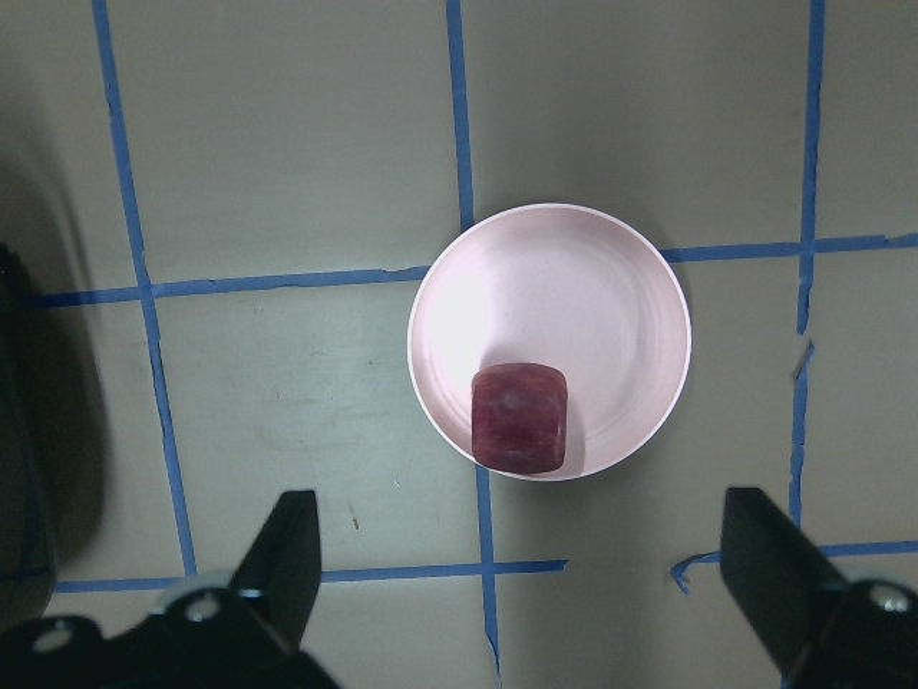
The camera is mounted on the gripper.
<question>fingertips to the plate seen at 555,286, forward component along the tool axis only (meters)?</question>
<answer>0.330 m or so.</answer>
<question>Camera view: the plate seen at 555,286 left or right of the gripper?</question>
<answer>Looks like right.</answer>
